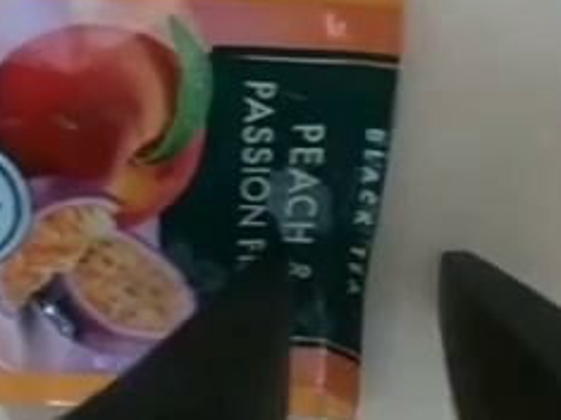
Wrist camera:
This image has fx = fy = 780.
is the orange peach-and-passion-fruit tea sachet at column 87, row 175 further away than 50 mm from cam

Yep.

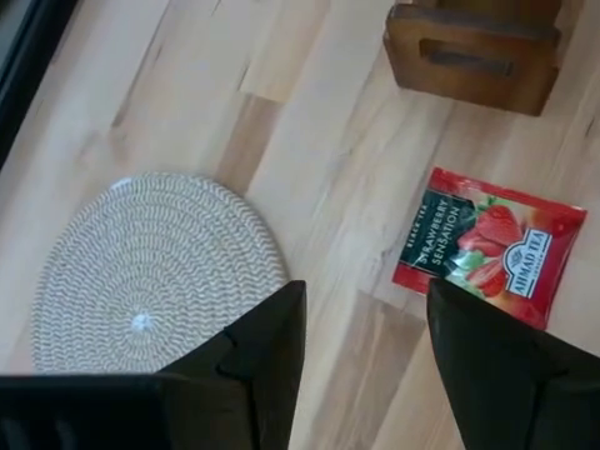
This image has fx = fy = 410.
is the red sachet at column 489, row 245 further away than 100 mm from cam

Yep.

